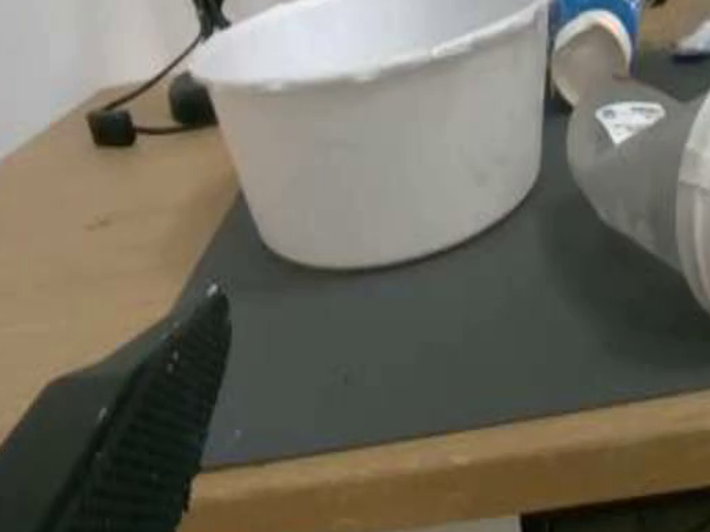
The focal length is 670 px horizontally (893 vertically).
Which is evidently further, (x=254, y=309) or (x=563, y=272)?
(x=254, y=309)

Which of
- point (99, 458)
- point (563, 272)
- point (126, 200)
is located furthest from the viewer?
point (126, 200)

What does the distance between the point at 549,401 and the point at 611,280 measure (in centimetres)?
7.6

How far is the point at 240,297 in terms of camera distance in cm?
36.6

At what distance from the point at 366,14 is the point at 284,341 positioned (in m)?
0.25

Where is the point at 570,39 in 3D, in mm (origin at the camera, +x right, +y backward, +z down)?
(153, -454, -120)

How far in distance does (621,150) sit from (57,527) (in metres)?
0.25

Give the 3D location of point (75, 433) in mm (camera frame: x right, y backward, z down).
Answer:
(-34, -87, 15)

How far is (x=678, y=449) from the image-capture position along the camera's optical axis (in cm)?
21.7

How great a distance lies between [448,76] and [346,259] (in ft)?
0.30

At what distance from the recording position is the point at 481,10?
0.46 meters

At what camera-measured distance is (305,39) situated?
49.1cm

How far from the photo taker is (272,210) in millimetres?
364

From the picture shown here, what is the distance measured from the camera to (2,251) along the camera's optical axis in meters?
0.51

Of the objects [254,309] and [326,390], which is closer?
[326,390]

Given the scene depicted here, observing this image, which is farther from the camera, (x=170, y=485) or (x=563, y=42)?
(x=563, y=42)

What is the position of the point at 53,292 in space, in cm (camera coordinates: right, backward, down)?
(-17.9, -43.1, 1.2)

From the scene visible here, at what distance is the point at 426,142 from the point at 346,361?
88mm

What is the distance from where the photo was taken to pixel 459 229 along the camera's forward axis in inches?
13.75

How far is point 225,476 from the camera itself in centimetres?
26.1

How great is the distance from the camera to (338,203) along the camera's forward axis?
1.112 feet

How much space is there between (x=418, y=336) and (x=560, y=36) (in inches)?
9.73

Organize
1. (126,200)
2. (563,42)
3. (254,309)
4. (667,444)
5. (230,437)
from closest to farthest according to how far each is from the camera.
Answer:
1. (667,444)
2. (230,437)
3. (254,309)
4. (563,42)
5. (126,200)
